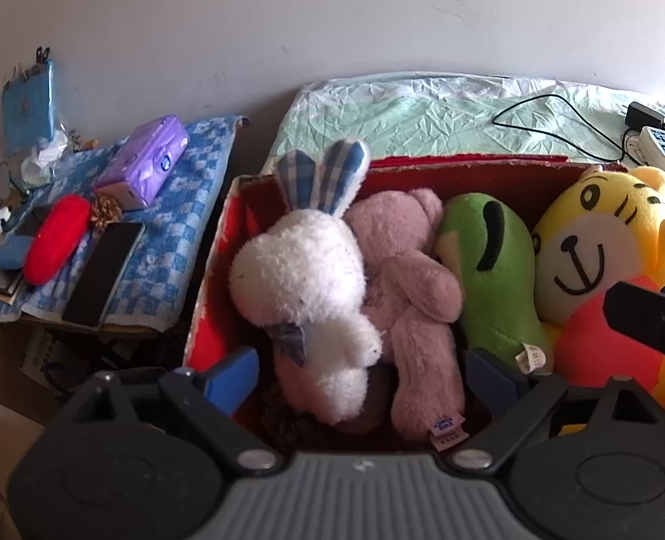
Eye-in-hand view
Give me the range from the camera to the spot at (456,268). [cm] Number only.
20.9
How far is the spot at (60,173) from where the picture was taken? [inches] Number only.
26.0
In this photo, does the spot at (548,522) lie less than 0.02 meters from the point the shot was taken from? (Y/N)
N.
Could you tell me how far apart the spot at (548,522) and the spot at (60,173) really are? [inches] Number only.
37.5
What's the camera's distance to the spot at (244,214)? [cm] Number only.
26.1
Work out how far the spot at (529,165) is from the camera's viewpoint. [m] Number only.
0.222
